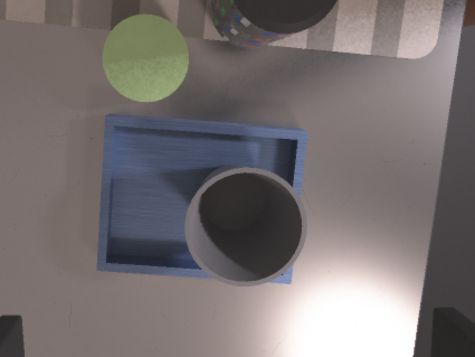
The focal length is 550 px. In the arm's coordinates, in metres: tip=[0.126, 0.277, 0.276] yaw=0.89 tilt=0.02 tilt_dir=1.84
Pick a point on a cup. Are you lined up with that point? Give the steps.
Cup: pixel (245, 225)
Where the gripper would land: (199, 197)
Error right in the image ≈ 0.035 m
Error up in the image ≈ -0.035 m
Image right, in the arm's axes = (cos(yaw), sin(yaw)) = (cos(0.89), sin(0.89)) = (0.629, 0.777)
Image up, in the arm's axes = (-sin(yaw), cos(yaw)) = (-0.777, 0.629)
Move = error right · image right + error up · image up = 0.035 · (0.629, 0.777) + (-0.035) · (-0.777, 0.629) = (0.049, 0.005) m
Target = tip + move = (0.126, 0.277) + (0.049, 0.005) = (0.175, 0.282) m
Length of the move = √(0.049² + 0.005²) = 0.049 m
Lined up (within 0.02 m)? 0.049 ≥ 0.02, so no
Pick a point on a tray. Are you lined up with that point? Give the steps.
Tray: pixel (169, 180)
Where the gripper would land: (199, 197)
Error right in the image ≈ -0.019 m
Error up in the image ≈ -0.002 m
Image right, in the arm's axes = (cos(yaw), sin(yaw)) = (cos(0.89), sin(0.89)) = (0.629, 0.777)
Image up, in the arm's axes = (-sin(yaw), cos(yaw)) = (-0.777, 0.629)
Move = error right · image right + error up · image up = -0.019 · (0.629, 0.777) + (-0.002) · (-0.777, 0.629) = (-0.010, -0.016) m
Target = tip + move = (0.126, 0.277) + (-0.010, -0.016) = (0.116, 0.261) m
Length of the move = √((-0.010)² + (-0.016)²) = 0.019 m
Lined up (within 0.02 m)? 0.019 < 0.02, so yes
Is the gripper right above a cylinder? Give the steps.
Cylinder: pixel (145, 57)
Where the gripper would land: (199, 197)
Error right in the image ≈ -0.033 m
Error up in the image ≈ 0.083 m
Image right, in the arm's axes = (cos(yaw), sin(yaw)) = (cos(0.89), sin(0.89)) = (0.629, 0.777)
Image up, in the arm's axes = (-sin(yaw), cos(yaw)) = (-0.777, 0.629)
Move = error right · image right + error up · image up = -0.033 · (0.629, 0.777) + 0.083 · (-0.777, 0.629) = (-0.085, 0.027) m
Target = tip + move = (0.126, 0.277) + (-0.085, 0.027) = (0.041, 0.304) m
Length of the move = √((-0.085)² + 0.027²) = 0.089 m
Lined up (within 0.02 m)? 0.089 ≥ 0.02, so no
